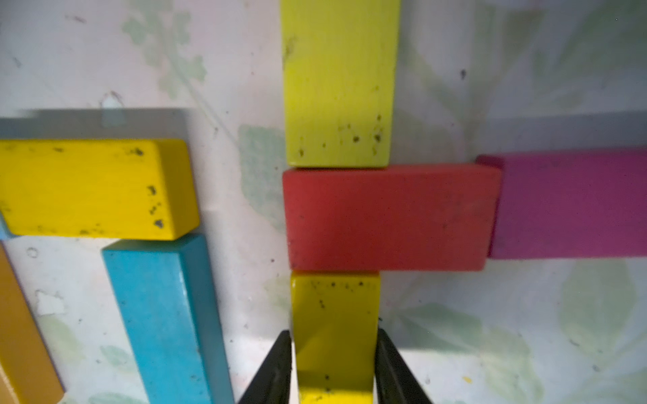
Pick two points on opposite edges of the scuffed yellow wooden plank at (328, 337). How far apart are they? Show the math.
True size ≈ 2.9 cm
Edge pixels: (293, 337), (376, 337)
Apparent size = 376 − 293 = 83 px
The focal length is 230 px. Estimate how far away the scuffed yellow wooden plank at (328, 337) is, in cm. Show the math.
Depth = focal length × true size ÷ apparent size = 230 × 2.9 ÷ 83 = 8.0 cm
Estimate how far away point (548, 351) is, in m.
0.093
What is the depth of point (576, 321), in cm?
8.8
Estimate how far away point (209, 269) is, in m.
0.092
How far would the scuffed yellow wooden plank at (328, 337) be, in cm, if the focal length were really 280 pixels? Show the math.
Depth = focal length × true size ÷ apparent size = 280 × 2.9 ÷ 83 = 9.8 cm
